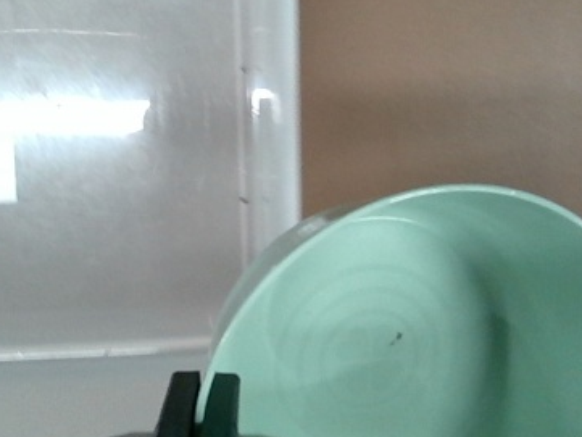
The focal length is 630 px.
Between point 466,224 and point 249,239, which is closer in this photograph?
point 466,224

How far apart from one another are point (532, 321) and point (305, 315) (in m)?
0.072

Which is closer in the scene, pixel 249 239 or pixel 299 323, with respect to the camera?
pixel 299 323

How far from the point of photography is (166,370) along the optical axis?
34.0 cm

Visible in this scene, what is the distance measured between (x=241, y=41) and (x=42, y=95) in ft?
0.366

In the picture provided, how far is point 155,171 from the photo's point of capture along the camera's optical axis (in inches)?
13.42

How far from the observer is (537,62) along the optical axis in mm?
361

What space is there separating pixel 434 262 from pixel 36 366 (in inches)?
9.48

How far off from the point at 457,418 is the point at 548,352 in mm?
41

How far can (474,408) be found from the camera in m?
0.219

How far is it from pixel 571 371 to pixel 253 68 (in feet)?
0.716

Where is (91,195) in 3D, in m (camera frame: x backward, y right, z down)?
(-0.338, -0.111, -0.013)

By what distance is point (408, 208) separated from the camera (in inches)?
8.00

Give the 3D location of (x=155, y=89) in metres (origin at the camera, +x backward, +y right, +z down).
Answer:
(-0.334, -0.074, -0.070)

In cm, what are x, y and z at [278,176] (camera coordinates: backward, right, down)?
(-26.4, -0.6, -1.8)

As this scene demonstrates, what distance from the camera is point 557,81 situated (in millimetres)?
364

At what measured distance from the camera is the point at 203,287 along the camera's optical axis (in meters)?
0.355

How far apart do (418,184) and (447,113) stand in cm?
4.3

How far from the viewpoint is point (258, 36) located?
333mm

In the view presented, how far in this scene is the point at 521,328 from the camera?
0.208 metres
